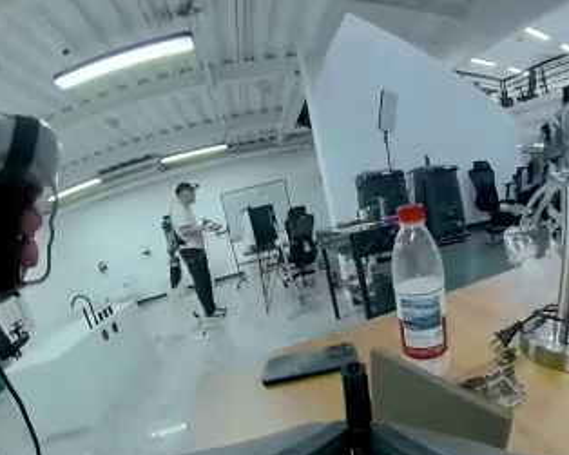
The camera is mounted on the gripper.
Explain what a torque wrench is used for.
A torque wrench is used to tighten bolts or nuts to a specific torque.
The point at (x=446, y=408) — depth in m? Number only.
0.08
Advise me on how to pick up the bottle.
Grip it gently around the middle, keeping it upright.
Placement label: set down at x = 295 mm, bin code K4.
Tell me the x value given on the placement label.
The label gives an x value of 295 mm.
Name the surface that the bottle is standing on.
A light wooden tabletop.
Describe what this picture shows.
A plastic bottle with a red cap and a dark flat object sit on a wooden tabletop in a bright workshop-like room, with a person in a cap standing in the background.
